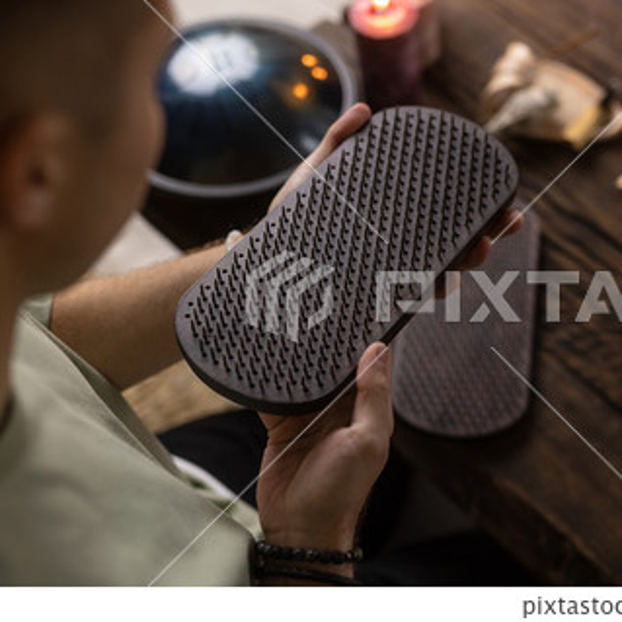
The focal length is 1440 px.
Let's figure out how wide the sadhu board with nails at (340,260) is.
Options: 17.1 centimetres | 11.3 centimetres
11.3 centimetres
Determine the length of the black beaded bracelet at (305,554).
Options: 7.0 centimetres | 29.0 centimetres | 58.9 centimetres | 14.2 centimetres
7.0 centimetres
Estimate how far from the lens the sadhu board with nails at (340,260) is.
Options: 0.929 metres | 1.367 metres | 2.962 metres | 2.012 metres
0.929 metres
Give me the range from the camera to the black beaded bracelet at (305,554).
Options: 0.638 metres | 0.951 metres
0.951 metres
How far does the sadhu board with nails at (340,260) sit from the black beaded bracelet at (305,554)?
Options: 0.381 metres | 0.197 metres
0.197 metres
